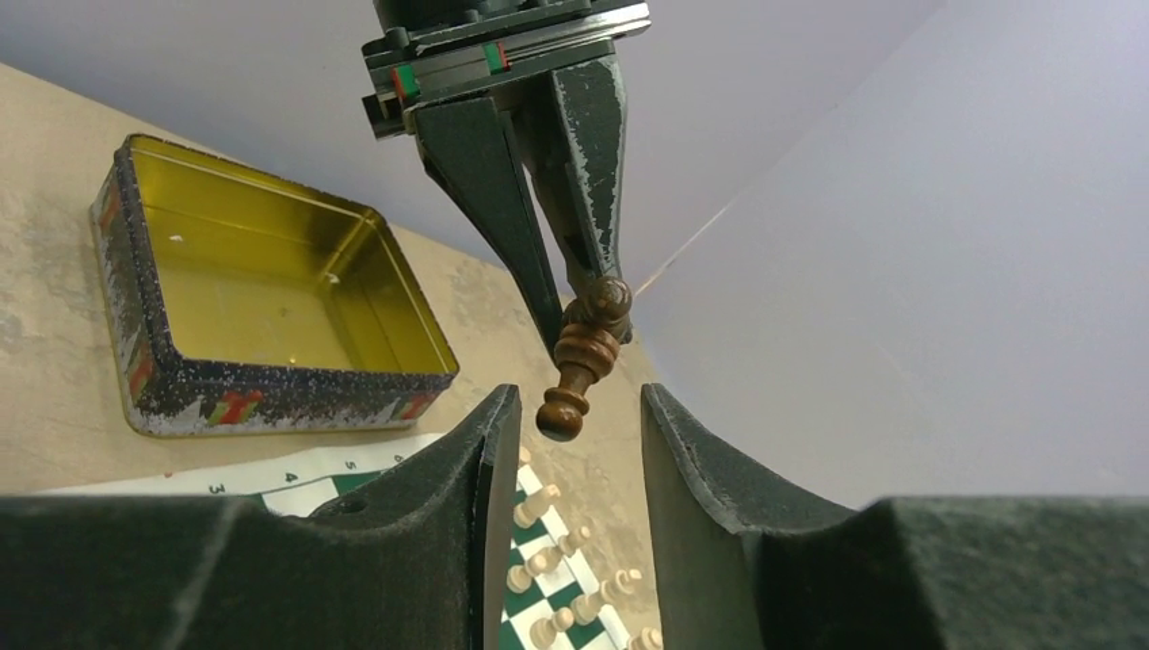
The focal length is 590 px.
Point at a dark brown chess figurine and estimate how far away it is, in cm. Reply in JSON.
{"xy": [596, 328], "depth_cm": 15.3}
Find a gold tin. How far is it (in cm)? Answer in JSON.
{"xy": [277, 335], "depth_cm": 36.7}
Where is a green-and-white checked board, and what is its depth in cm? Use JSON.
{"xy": [297, 481], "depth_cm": 31.1}
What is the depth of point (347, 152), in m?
0.54
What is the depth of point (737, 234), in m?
0.80
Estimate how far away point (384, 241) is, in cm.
44.0
